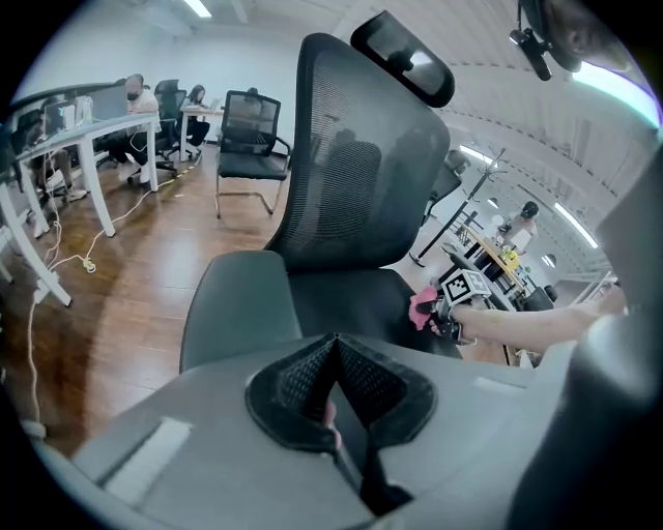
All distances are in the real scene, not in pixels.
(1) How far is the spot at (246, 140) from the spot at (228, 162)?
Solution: Straight line: 0.332 m.
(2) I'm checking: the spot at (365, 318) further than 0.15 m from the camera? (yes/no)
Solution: yes
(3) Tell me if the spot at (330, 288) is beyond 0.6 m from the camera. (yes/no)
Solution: no
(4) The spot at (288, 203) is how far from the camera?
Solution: 0.273 m, roughly.
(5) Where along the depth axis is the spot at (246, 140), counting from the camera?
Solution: Roughly 1.003 m from the viewpoint.
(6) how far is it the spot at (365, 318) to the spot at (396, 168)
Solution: approx 0.378 m
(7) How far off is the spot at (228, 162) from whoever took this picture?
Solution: Its depth is about 0.872 m.
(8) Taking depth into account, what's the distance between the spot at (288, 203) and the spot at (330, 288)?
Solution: About 0.232 m apart.
